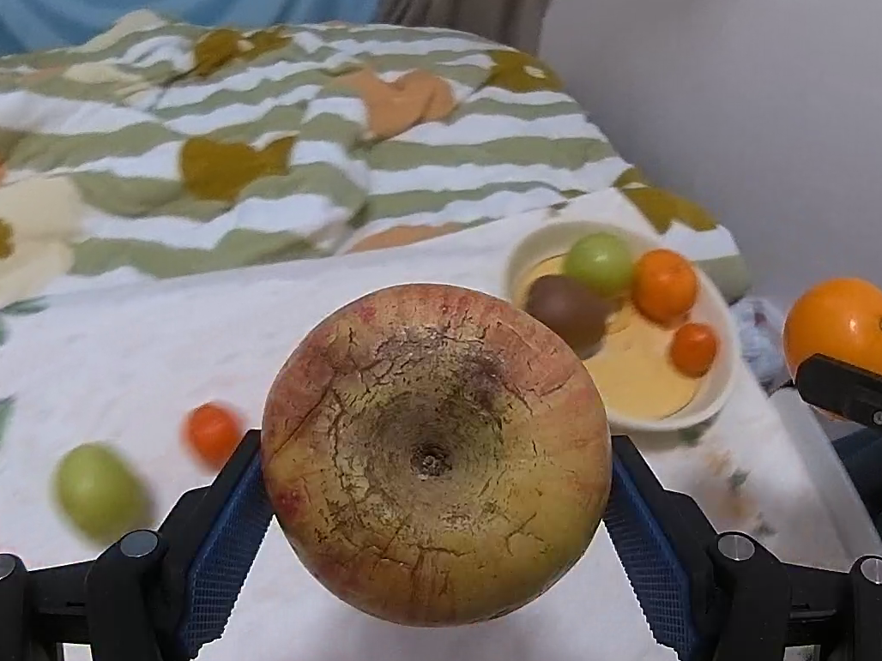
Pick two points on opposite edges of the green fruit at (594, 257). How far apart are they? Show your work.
Physical span ~ 5.2 cm
Edges: (573, 245), (633, 279)
Span in pixels = sqrt((633 - 573)**2 + (279 - 245)**2) = 69 px
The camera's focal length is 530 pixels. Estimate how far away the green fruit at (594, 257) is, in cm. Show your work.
Distance = focal length * physical span / span in pixels = 530 * 5.2 / 69 = 39.9 cm
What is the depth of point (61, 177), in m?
0.59
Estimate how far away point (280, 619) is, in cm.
22.7
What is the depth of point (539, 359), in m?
0.09
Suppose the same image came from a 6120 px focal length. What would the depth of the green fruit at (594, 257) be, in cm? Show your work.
Distance = focal length * physical span / span in pixels = 6120 * 5.2 / 69 = 461.2 cm
